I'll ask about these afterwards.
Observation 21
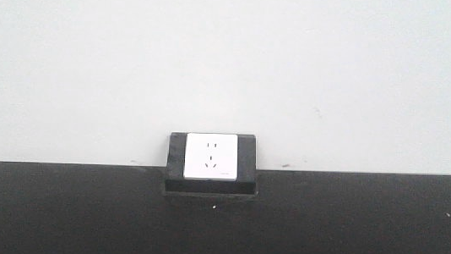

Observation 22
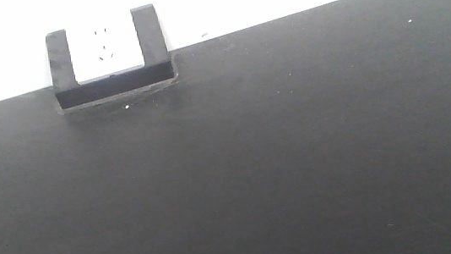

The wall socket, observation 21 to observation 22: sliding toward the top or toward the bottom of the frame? toward the top
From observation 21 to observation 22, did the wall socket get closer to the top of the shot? yes
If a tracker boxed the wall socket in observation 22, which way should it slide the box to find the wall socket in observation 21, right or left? right
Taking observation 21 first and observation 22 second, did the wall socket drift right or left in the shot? left
